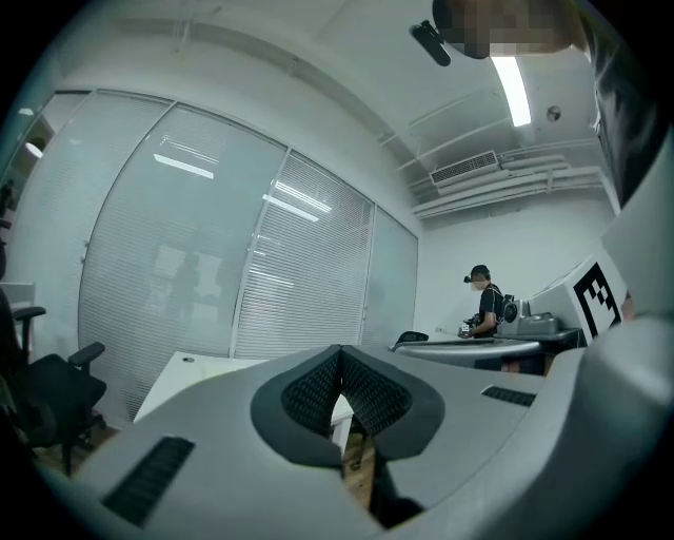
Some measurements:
Question: What depth would a depth sensor at the camera report for the point at <288, 247>? Use centimeters.
Answer: It's roughly 110 cm from the lens.

Question: What depth would a depth sensor at the camera report for the point at <213, 216>? Use centimeters.
Answer: It's roughly 80 cm from the lens.

Question: What depth would a depth sensor at the camera report for the point at <371, 310>? Use centimeters.
Answer: It's roughly 155 cm from the lens.

Question: What depth would a depth sensor at the camera report for the point at <411, 267>? Use centimeters.
Answer: It's roughly 212 cm from the lens.

Question: What depth would a depth sensor at the camera report for the point at <330, 164>? Use centimeters.
Answer: It's roughly 136 cm from the lens.

Question: What depth would a depth sensor at the camera report for the point at <211, 166>? Use centimeters.
Answer: It's roughly 77 cm from the lens.

Question: The point at <424, 193> — depth? Use centimeters.
Answer: 235 cm, roughly.

Question: How far is the point at <371, 310> to the point at <213, 216>? Use centimeters.
Answer: I get 152 cm.

